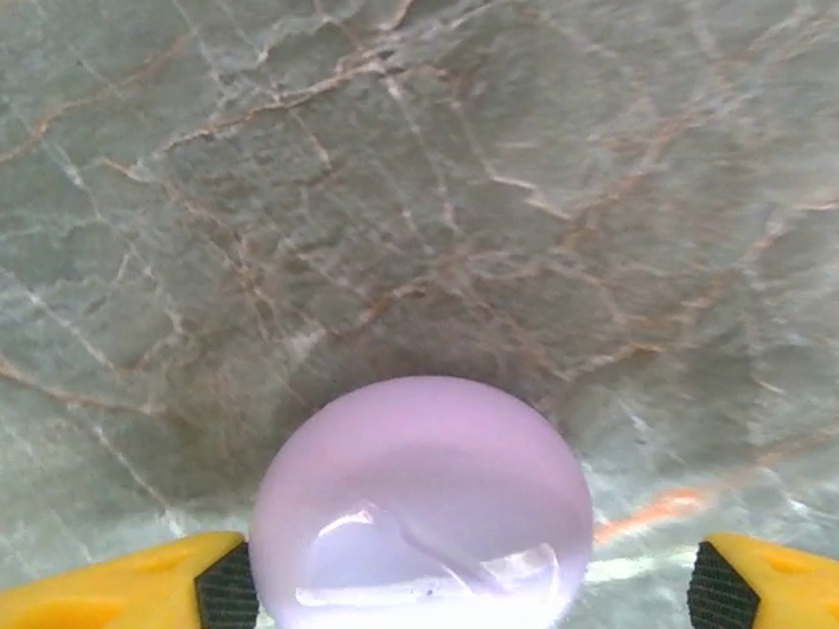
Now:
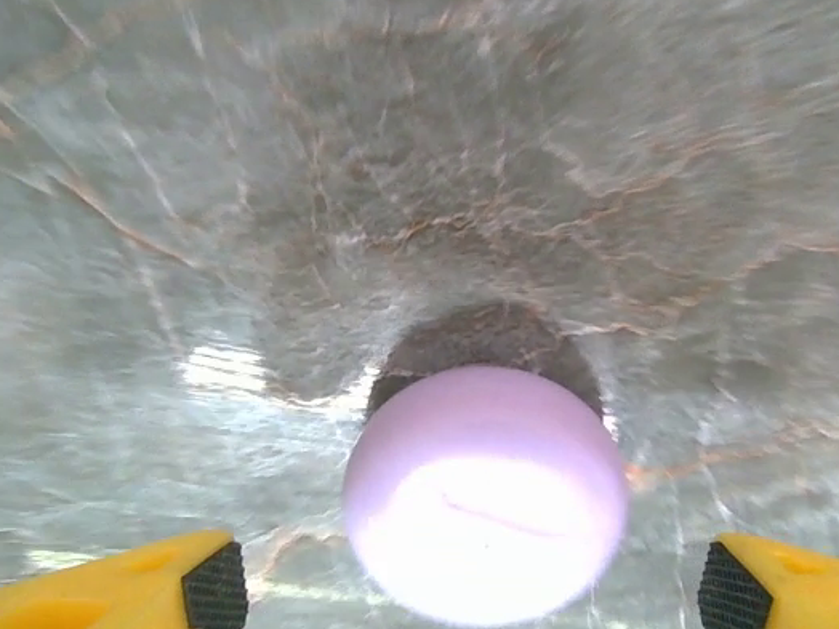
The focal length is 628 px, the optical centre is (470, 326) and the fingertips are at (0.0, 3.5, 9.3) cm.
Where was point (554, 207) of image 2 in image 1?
[523, 241]
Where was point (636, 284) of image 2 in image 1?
[638, 299]
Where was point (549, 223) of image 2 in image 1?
[523, 260]
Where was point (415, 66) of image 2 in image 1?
[322, 133]
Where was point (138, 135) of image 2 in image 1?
[43, 291]
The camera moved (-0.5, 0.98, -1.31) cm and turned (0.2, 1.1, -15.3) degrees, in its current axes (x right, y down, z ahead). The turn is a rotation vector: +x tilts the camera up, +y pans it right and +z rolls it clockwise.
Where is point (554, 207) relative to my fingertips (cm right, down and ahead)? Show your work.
In image 1: (523, 241)
Lens distortion: small
With the camera's turn undone = (523, 241) rotated by (-0.2, -1.1, 15.3) degrees = (531, 259)
Shift in y = 259 - 207 = 52 px
Pixels from centre = 259 - 326 = -67 px
Depth = (focal length * move down - pixels from centre * move ahead) / shift = (628 * 0.98 - (-67) * (-1.31)) / 52 = (615.44 - 87.77) / 52 = 527.67 / 52 = 10.1 cm
Right of the camera = (x - centre x) * depth / focal length = (554 - 470) * 10.1 / 628 = 1.4 cm
Down from the camera = (y - centre y) * depth / focal length = (207 - 326) * 10.1 / 628 = -1.9 cm
From the fingertips = (right, down, depth) - fingertips = (1.4, -1.9, 10.1) - (0.0, 3.5, 9.3) = (1.4, -5.4, 0.8) cm
Between the fingers? no
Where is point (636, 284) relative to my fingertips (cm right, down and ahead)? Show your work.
In image 1: (638, 299)
Lens distortion: small
With the camera's turn undone = (638, 299) rotated by (-0.2, -1.1, 15.3) degrees = (626, 345)
Shift in y = 345 - 284 = 61 px
Pixels from centre = 345 - 326 = 19 px
Depth = (focal length * move down - pixels from centre * move ahead) / shift = (628 * 0.98 - 19 * (-1.31)) / 61 = (615.44 - (-24.89)) / 61 = 640.33 / 61 = 10.5 cm
Right of the camera = (x - centre x) * depth / focal length = (636 - 470) * 10.5 / 628 = 2.8 cm
Down from the camera = (y - centre y) * depth / focal length = (284 - 326) * 10.5 / 628 = -0.7 cm
From the fingertips = (right, down, depth) - fingertips = (2.8, -0.7, 10.5) - (0.0, 3.5, 9.3) = (2.8, -4.2, 1.2) cm
Between the fingers? no
